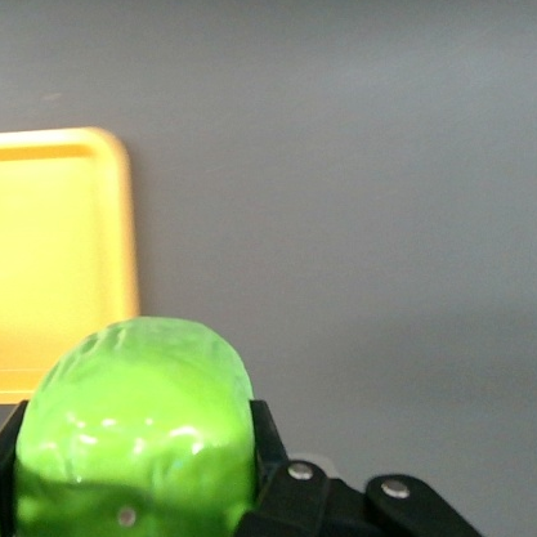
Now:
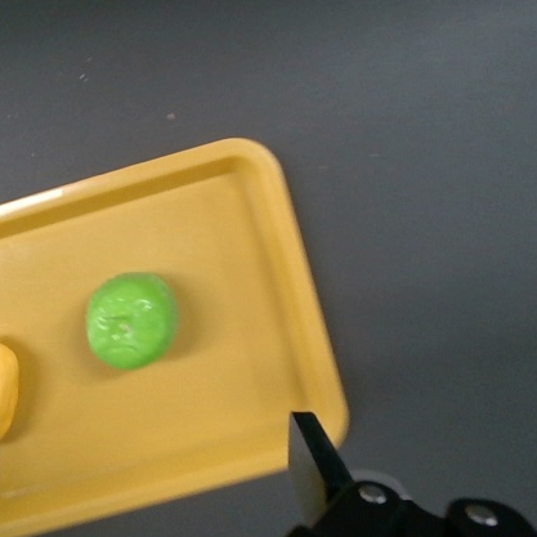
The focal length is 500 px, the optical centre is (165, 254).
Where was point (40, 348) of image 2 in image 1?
out of view
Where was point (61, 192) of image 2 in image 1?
out of view
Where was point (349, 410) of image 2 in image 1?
hidden
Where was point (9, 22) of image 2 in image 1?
out of view
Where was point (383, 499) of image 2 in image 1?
on the gripper
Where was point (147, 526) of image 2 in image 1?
out of view
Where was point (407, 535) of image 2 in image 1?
on the gripper
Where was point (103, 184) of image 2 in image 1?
out of view
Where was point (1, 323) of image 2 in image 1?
out of view
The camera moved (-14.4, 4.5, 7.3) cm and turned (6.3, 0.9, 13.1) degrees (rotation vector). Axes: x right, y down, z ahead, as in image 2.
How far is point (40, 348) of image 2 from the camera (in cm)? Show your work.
Same point in image 1: out of view, so can't triangulate
Estimated depth ≈ 42.2 cm
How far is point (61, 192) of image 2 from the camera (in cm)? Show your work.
Same point in image 1: out of view, so can't triangulate
Estimated depth ≈ 39.6 cm
